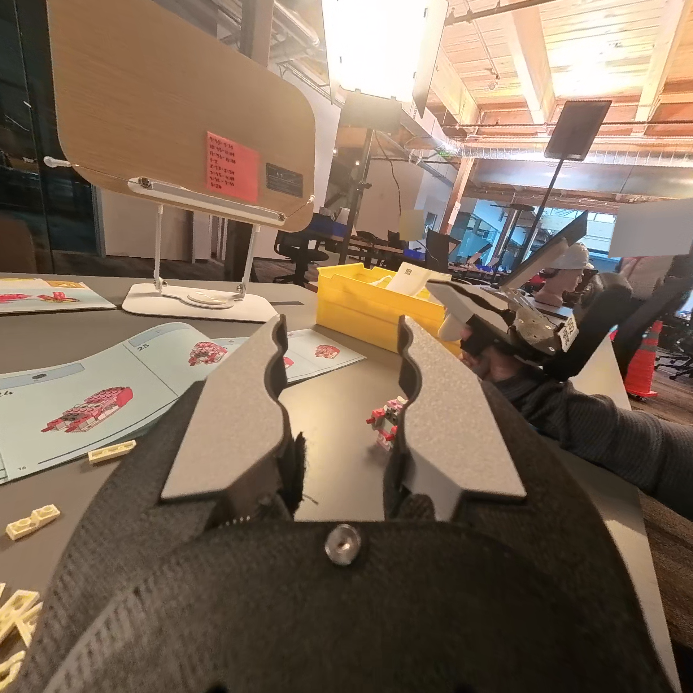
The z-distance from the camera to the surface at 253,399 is 3.3 inches.
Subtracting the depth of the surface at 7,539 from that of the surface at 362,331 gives 14.5 inches.
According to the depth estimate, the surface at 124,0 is 13.6 inches from the camera.
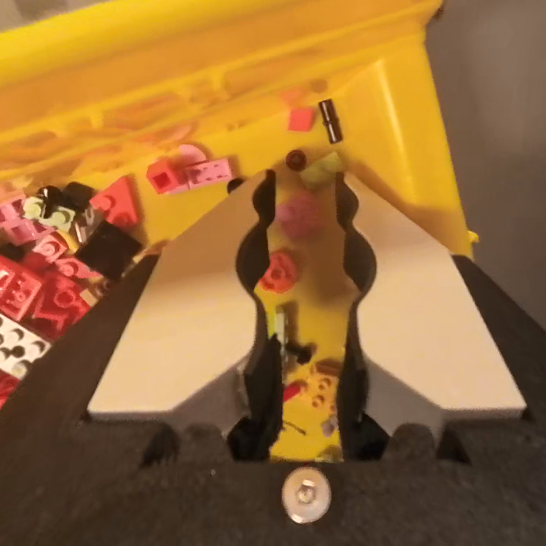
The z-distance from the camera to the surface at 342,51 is 3.3 inches.
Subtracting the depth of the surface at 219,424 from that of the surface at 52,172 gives 1.7 inches.
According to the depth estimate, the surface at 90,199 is 5.9 inches from the camera.
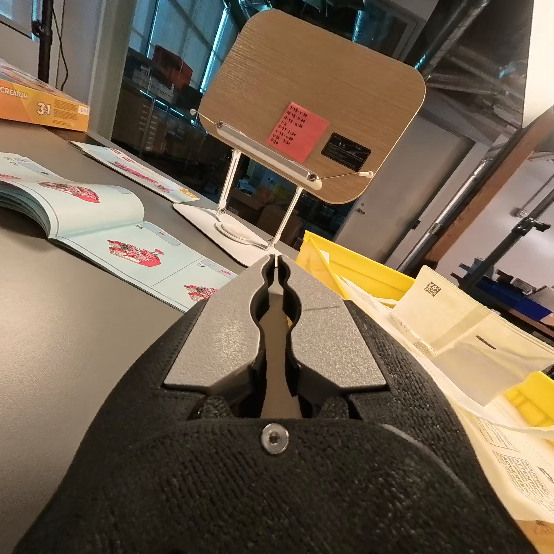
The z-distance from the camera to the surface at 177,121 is 143.3 inches.
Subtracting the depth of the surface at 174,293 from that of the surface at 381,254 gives 146.1 inches.
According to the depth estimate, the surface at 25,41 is 89.1 inches from the camera.
